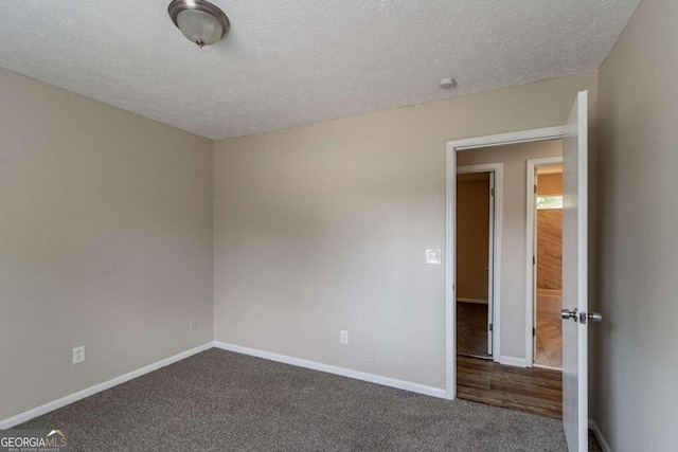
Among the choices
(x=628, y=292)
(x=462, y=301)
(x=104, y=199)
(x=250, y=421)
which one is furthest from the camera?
(x=462, y=301)

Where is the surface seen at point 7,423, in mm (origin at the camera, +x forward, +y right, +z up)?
(2178, -2202, -1318)

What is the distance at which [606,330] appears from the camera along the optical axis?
2021 mm

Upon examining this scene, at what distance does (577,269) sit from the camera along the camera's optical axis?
163cm

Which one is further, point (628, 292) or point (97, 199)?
point (97, 199)

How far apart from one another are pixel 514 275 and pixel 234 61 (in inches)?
126

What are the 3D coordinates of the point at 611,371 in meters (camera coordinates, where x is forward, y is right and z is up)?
(1.93, 1.60, -0.85)

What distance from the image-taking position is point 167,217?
3.28 m

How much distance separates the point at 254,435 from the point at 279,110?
8.22 ft

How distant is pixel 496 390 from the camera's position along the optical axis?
279cm

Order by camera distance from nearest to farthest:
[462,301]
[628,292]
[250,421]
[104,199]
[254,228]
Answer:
[628,292]
[250,421]
[104,199]
[254,228]
[462,301]

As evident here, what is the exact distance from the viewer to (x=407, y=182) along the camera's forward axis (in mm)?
2781

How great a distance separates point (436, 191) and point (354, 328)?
1.44 metres

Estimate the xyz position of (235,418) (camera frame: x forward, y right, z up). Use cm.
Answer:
(233, -74, -137)

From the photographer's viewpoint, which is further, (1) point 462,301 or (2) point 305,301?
(1) point 462,301

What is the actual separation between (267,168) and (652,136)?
2.97 m

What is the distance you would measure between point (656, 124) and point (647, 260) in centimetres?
59

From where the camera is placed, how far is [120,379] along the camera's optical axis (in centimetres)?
284

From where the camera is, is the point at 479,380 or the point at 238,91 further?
the point at 479,380

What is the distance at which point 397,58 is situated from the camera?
201 centimetres

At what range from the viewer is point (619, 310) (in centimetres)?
181

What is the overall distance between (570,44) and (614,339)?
1705mm

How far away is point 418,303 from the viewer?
274cm
